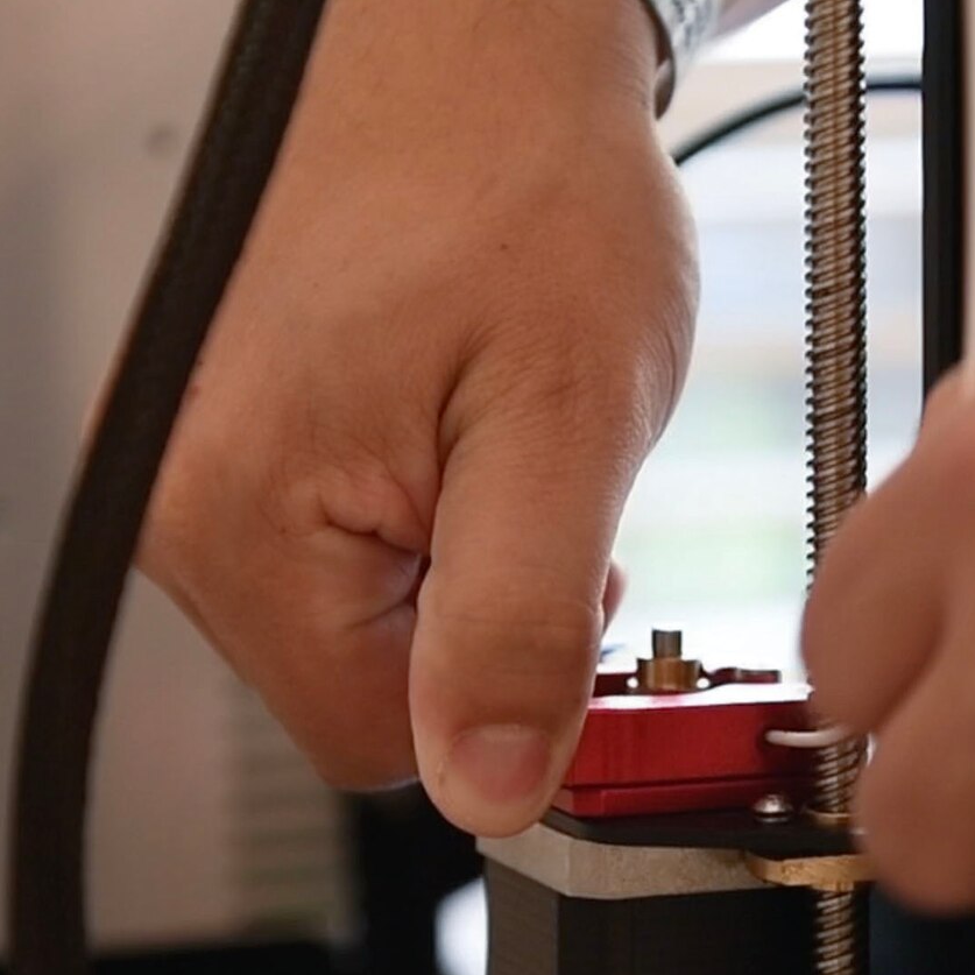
How far back from the lens is the red anodized extruder block seen at (x=686, y=742)?
(A) 55.2 centimetres
(B) 113.1 centimetres
A
